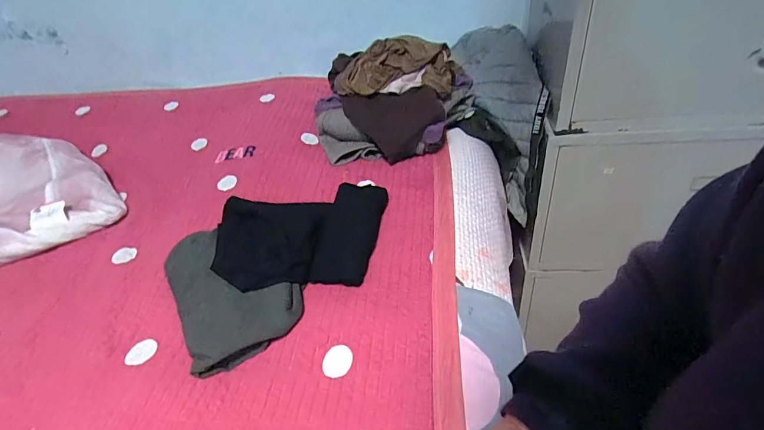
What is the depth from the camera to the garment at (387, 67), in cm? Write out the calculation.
Edge pixels: (332, 65), (459, 70)
True span across the view ≈ 27.5 cm
Span in the image = √((459 − 332)² + (70 − 65)²) = 127 px
Focal length ≈ 430 px
Distance from the camera = focal length × true span ÷ span in the image = 430 × 27.5 ÷ 127 = 93.1 cm
